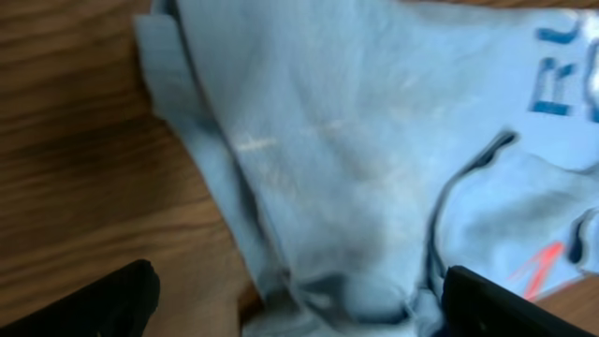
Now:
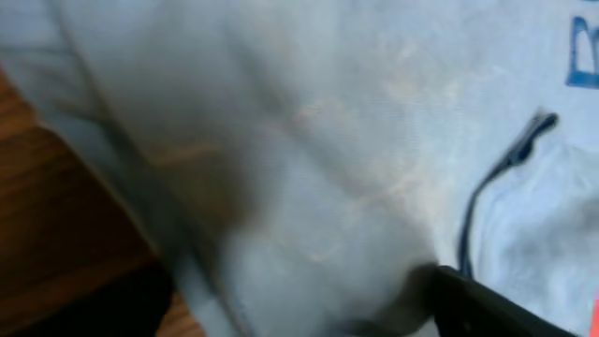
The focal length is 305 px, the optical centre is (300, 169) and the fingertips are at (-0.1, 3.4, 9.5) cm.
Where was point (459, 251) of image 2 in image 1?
[429, 225]
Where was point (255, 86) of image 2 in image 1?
[306, 104]
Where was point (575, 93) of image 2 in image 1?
[536, 117]
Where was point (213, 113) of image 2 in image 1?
[276, 120]
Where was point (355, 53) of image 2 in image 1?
[376, 87]
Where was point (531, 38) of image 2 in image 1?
[507, 74]
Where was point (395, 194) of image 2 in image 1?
[387, 182]
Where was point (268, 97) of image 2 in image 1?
[311, 114]
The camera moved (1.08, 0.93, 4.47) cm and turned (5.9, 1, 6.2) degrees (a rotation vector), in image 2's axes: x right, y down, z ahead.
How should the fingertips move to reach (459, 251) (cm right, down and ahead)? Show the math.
In image 1: (429, 225)
Lens distortion: small
Without the rotation = (429, 225) rotated by (-5.9, -1, -6.2) degrees = (433, 243)
Shift in x = 433 - 459 = -26 px
Pixels from centre = 433 - 300 = 133 px
Depth = (focal length * move right - pixels from centre * move ahead) / shift = (305 * 1.08 - 133 * 4.47) / (-26) = (329.4 - 594.51) / (-26) = -265.11 / (-26) = 10.2 cm
Right of the camera = (x - centre x) * depth / focal length = (459 - 300) * 10.2 / 305 = 5.3 cm
Down from the camera = (y - centre y) * depth / focal length = (251 - 169) * 10.2 / 305 = 2.7 cm
From the fingertips = (right, down, depth) - fingertips = (5.3, 2.7, 10.2) - (-0.1, 3.4, 9.5) = (5.4, -0.7, 0.7) cm
Between the fingers? no
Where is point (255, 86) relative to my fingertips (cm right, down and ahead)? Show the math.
In image 1: (306, 104)
Lens distortion: small
Without the rotation = (306, 104) rotated by (-5.9, -1, -6.2) degrees = (295, 136)
Shift in y = 136 - 86 = 50 px
Pixels from centre = 136 - 169 = -33 px
Depth = (focal length * move down - pixels from centre * move ahead) / shift = (305 * 0.93 - (-33) * 4.47) / 50 = (283.65 - (-147.51)) / 50 = 431.16 / 50 = 8.6 cm
Right of the camera = (x - centre x) * depth / focal length = (255 - 300) * 8.6 / 305 = -1.3 cm
Down from the camera = (y - centre y) * depth / focal length = (86 - 169) * 8.6 / 305 = -2.3 cm
From the fingertips = (right, down, depth) - fingertips = (-1.3, -2.3, 8.6) - (-0.1, 3.4, 9.5) = (-1.2, -5.7, -0.9) cm
Between the fingers? no
